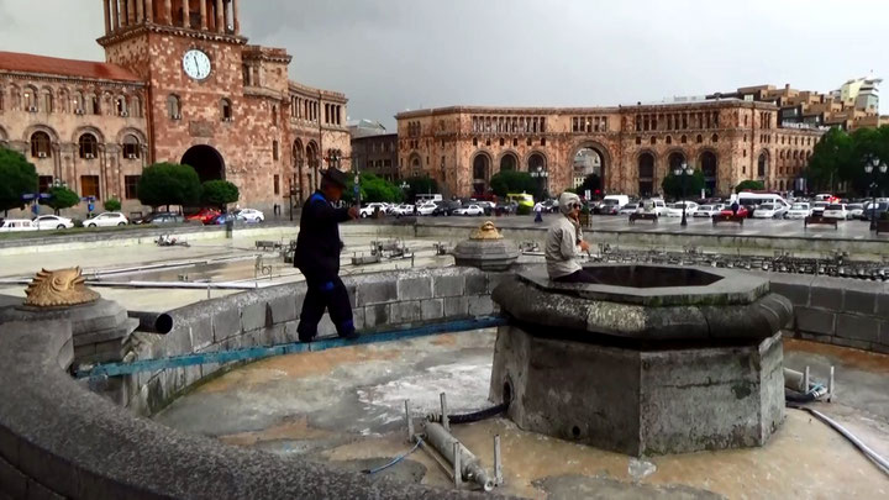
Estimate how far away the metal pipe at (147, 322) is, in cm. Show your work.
Opposite edges: (128, 316), (173, 319)
Real size: about 37.2 cm
Size in the image = sqrt((173 - 128)^2 + (319 - 316)^2) = 45 px
Focal length: about 720 px
Depth = focal length * real size / size in the image = 720 * 37.2 / 45 = 595.2 cm
